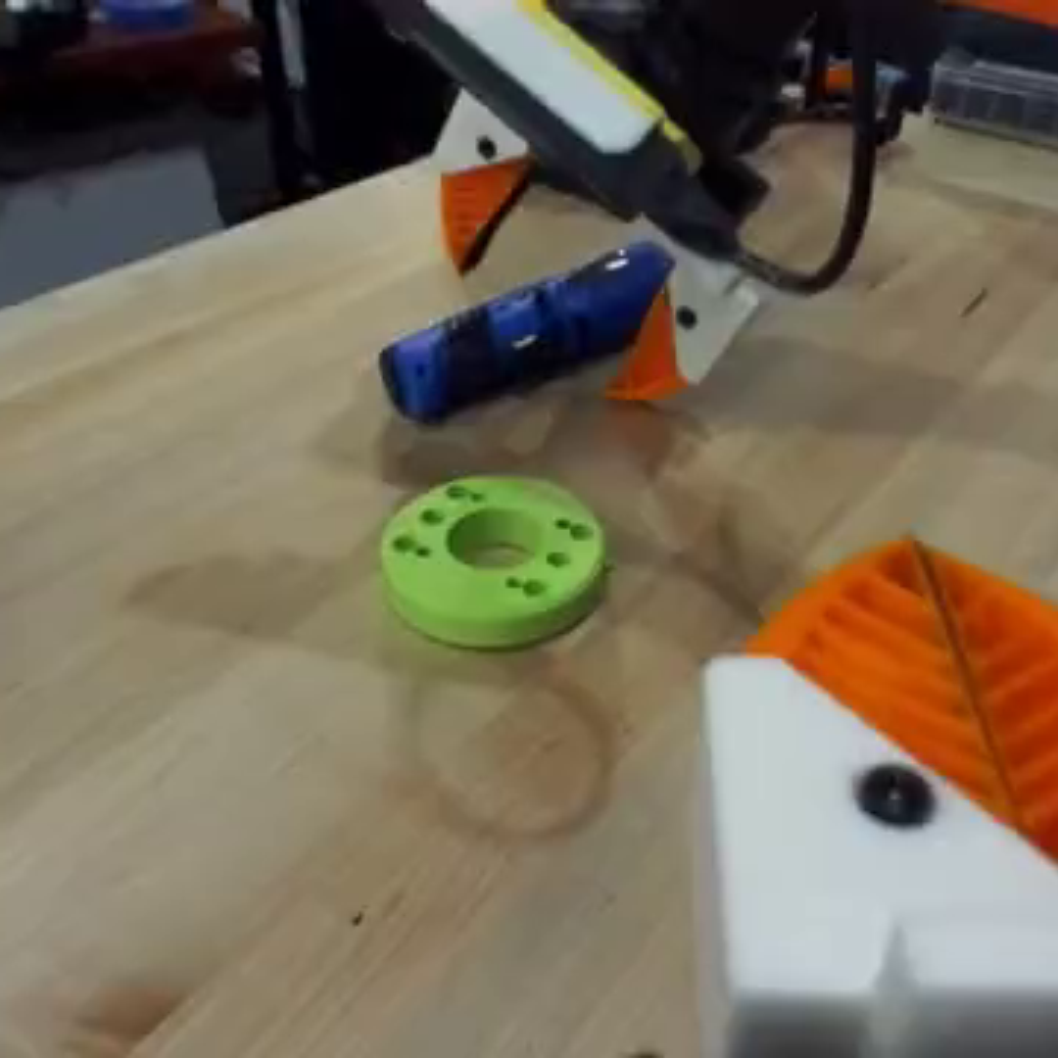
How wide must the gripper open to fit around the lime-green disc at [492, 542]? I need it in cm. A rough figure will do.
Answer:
About 9 cm
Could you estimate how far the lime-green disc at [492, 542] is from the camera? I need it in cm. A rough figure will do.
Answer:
About 44 cm
